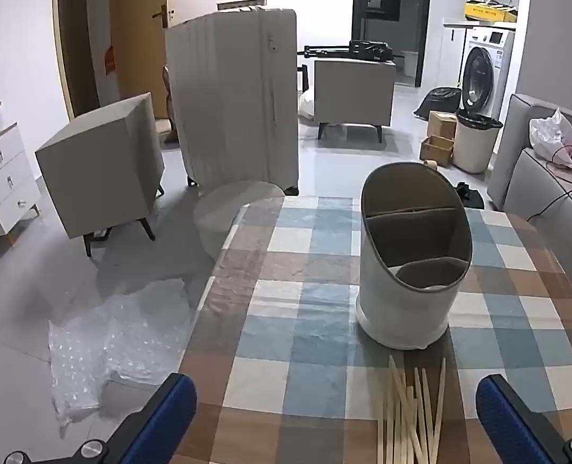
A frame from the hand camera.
The tablecloth at (283, 297) — depth? In centimetres, please.
Roughly 41.5 centimeters.
Depth to the white holder at (408, 297), please. In centimetres, please.
Maybe 27.8 centimeters.
Tell me if the chopsticks at (408, 461) is beyond 10 centimeters from the camera.
Yes.
Which one is more distant from the lens: the checked table at (283, 265) or the surface at (363, 317)?
The checked table at (283, 265), I'd say.
What's the camera's distance to the surface at (194, 71)? In centimetres, please.
Roughly 96.0 centimeters from the viewpoint.
